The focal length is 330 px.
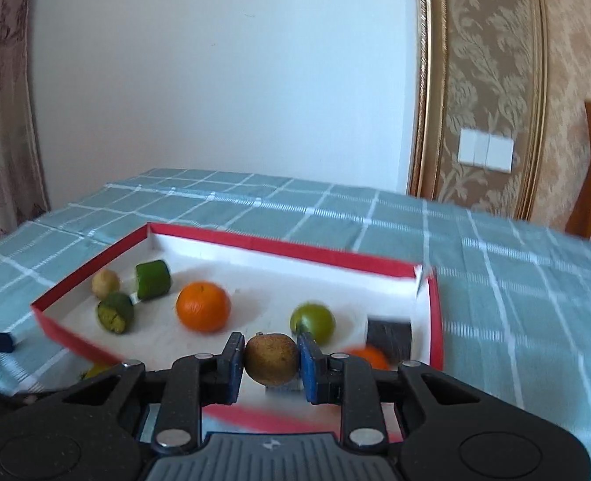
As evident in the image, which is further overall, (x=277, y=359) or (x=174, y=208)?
(x=174, y=208)

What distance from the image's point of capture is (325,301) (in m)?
0.292

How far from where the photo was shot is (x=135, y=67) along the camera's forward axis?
0.784 metres

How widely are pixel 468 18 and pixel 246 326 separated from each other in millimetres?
863

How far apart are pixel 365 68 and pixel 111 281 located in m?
0.779

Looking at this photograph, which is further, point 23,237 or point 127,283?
point 23,237

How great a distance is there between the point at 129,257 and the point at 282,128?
2.052ft

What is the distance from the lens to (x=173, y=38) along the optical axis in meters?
0.749

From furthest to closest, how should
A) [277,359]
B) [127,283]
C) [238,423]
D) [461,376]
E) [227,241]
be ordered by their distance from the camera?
[227,241] > [127,283] > [461,376] > [238,423] > [277,359]

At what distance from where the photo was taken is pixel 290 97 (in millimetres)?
812

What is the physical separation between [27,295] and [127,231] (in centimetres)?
17.7

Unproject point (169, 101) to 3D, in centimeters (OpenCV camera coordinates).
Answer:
(-35.1, -40.3, 82.9)

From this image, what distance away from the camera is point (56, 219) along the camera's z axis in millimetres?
466

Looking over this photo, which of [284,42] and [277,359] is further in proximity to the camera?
[284,42]

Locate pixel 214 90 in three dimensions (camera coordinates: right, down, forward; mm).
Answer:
(-214, -412, 814)

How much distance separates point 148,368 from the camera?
20.8 centimetres

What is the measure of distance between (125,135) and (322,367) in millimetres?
1004

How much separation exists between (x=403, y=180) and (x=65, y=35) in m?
1.146

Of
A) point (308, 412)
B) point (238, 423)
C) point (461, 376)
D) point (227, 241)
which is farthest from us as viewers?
point (227, 241)

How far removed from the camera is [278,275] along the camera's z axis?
0.326 meters

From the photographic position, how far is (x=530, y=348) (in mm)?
234

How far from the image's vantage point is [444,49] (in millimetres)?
639

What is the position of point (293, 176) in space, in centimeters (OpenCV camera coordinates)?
(-0.6, -17.7, 89.8)
